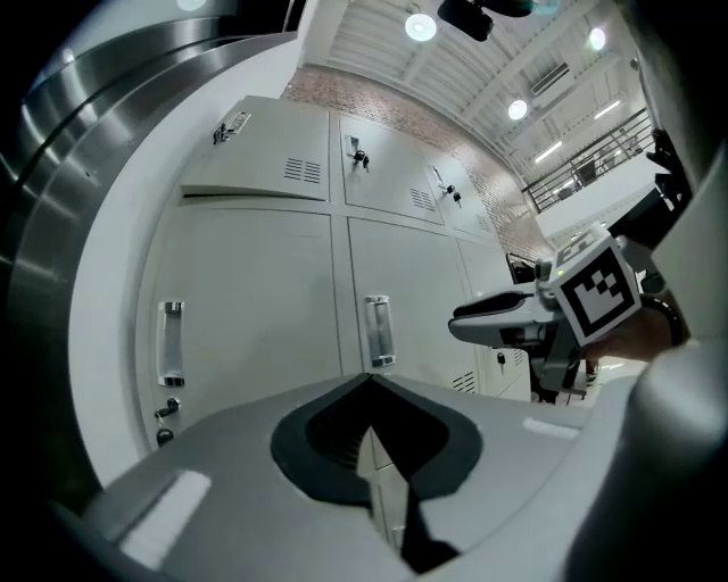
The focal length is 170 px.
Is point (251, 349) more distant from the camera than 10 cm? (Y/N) Y.
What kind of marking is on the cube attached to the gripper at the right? A black-and-white square fiducial tag
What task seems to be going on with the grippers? Opening or closing a locker
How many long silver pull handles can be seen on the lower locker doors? Two
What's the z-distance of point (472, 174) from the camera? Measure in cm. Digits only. 187
